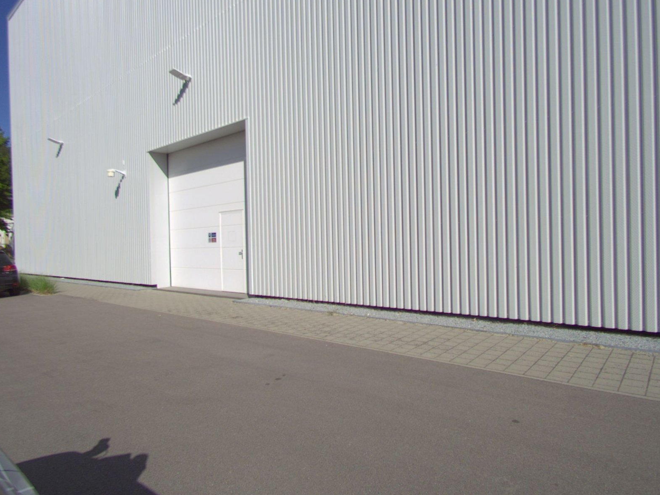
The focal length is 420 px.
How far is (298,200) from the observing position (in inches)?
357

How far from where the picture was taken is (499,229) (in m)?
6.42

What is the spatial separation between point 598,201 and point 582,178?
0.35 m

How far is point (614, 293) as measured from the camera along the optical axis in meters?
5.48

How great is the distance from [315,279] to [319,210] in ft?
4.71

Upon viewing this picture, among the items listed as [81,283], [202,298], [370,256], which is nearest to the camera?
[370,256]

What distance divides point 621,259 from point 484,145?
243cm

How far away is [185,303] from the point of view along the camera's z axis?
1019cm

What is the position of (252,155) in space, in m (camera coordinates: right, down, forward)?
(-1.86, -2.15, 10.00)

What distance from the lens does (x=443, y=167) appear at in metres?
6.95

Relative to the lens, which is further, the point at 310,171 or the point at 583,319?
the point at 310,171

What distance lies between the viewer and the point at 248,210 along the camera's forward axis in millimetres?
10156

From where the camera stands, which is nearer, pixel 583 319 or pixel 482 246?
pixel 583 319

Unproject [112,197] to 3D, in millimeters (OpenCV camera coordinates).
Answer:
(-8007, -1807, 15224)

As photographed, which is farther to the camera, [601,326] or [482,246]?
[482,246]

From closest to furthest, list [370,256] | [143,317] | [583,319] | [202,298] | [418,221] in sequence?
[583,319] < [418,221] < [370,256] < [143,317] < [202,298]

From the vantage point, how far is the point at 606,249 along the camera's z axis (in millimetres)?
5530

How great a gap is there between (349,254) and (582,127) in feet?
14.1

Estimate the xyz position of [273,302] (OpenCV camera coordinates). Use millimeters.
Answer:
(-1270, 1200, 9384)

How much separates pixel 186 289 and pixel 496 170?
10187 mm

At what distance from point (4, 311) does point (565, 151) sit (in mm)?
12392

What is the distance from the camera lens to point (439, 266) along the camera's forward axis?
23.0ft

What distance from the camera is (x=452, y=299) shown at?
6883 millimetres
